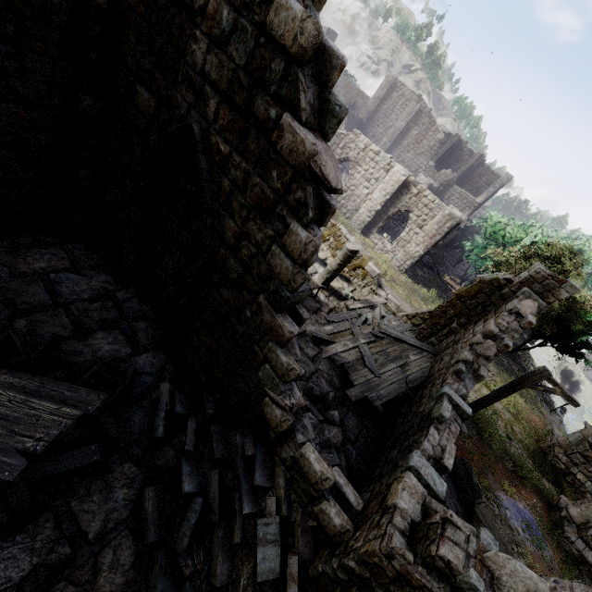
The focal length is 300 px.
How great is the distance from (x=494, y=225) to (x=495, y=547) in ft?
101

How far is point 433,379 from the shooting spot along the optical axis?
9.29 meters

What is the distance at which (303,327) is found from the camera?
386 inches

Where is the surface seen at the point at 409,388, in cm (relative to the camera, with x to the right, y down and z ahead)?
(362, 297, 945)

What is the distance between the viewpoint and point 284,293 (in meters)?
4.23

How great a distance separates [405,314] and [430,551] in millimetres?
10229

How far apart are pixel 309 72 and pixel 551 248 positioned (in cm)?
2469

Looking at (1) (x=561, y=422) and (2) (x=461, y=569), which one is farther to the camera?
(1) (x=561, y=422)

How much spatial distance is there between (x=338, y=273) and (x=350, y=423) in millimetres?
5705

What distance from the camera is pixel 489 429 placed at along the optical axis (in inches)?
571

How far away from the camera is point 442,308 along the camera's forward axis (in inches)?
479

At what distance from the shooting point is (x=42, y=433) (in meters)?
3.82

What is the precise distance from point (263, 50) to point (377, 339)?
9268 mm

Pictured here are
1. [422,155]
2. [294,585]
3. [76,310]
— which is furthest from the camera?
[422,155]

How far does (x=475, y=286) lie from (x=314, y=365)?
7234 millimetres

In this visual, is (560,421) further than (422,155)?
No

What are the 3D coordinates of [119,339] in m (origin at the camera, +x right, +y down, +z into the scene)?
(-3.63, 0.91, 6.10)

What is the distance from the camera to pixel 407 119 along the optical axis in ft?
127

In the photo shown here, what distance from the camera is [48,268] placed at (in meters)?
6.26

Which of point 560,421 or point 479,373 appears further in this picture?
point 560,421

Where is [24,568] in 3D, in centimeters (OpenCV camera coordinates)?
(-330, 331, 360)

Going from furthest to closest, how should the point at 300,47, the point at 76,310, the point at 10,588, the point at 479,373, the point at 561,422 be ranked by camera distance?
1. the point at 561,422
2. the point at 479,373
3. the point at 76,310
4. the point at 10,588
5. the point at 300,47

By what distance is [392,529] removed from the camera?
157 inches
